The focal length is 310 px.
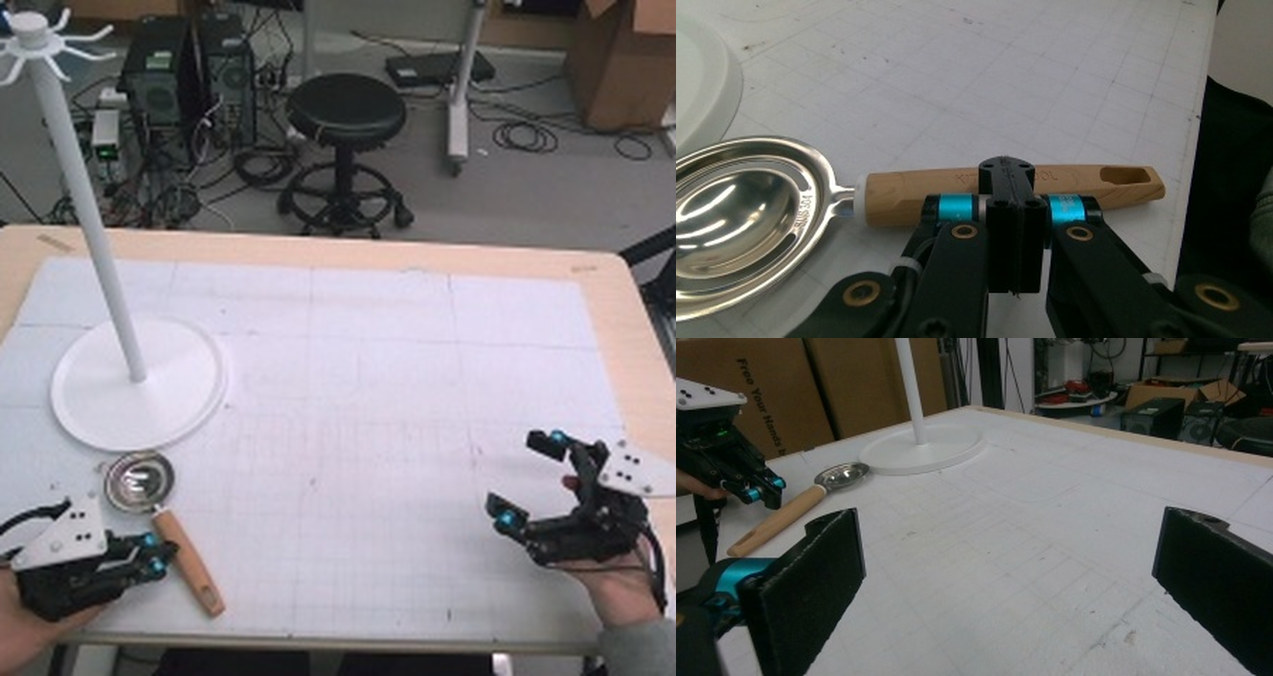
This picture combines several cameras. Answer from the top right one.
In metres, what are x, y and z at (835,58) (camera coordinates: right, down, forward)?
(-0.085, -0.068, 0.187)

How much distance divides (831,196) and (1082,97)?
0.141 meters

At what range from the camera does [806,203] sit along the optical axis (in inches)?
4.73

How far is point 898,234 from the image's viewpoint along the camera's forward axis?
0.116 meters

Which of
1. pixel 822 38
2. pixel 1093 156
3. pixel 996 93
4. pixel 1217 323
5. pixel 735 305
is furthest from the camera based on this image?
pixel 822 38

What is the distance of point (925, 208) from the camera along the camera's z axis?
77mm

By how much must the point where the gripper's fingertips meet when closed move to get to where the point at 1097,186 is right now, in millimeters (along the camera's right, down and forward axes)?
(34, 0, -2)

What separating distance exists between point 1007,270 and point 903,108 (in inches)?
4.46

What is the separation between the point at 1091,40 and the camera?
218 millimetres

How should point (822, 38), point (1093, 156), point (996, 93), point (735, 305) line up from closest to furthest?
point (735, 305), point (1093, 156), point (996, 93), point (822, 38)

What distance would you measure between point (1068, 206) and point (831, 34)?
0.201 m

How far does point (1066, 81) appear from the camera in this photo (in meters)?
0.185

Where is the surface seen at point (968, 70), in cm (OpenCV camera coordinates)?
(-0.3, -5.9, 18.7)

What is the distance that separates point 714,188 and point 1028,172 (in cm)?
12.4

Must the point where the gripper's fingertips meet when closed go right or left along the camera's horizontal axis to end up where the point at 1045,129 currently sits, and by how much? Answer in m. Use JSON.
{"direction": "right", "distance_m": 0.027}

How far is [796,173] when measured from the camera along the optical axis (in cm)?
12.6

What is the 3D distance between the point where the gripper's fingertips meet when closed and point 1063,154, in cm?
4.9

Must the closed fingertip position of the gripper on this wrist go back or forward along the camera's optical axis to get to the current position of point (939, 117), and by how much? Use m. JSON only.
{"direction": "forward", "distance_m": 0.046}

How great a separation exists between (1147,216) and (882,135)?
12.4 centimetres

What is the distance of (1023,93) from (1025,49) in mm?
47

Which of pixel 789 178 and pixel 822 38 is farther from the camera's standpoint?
pixel 822 38

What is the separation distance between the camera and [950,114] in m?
0.161

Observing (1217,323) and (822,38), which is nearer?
(1217,323)

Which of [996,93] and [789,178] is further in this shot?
[996,93]

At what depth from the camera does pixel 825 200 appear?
11.9 centimetres

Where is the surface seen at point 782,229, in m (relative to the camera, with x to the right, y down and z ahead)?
(-0.072, 0.023, 0.114)

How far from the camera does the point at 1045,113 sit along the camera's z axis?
0.165m
